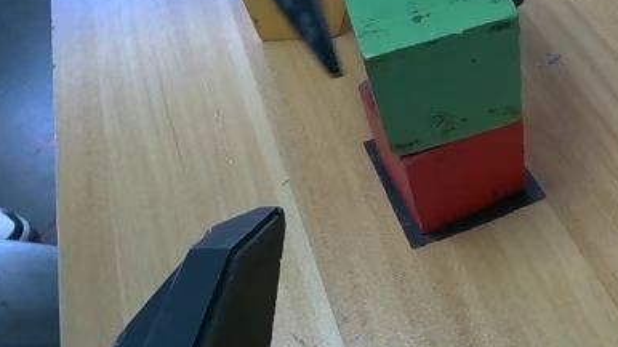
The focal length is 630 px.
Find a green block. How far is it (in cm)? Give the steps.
Position in the image: (434, 18)
Edge pixels: (366, 64), (516, 18)
Span in pixels = sqrt((516 - 366)^2 + (64 - 18)^2) = 157 px
True span: about 3.9 cm
Depth = focal length * true span / span in pixels = 630 * 3.9 / 157 = 15.6 cm
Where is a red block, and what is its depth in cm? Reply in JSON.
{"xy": [460, 178], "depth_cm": 19.7}
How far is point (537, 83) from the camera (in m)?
0.24
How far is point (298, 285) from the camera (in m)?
0.21
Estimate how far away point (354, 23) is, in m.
0.16
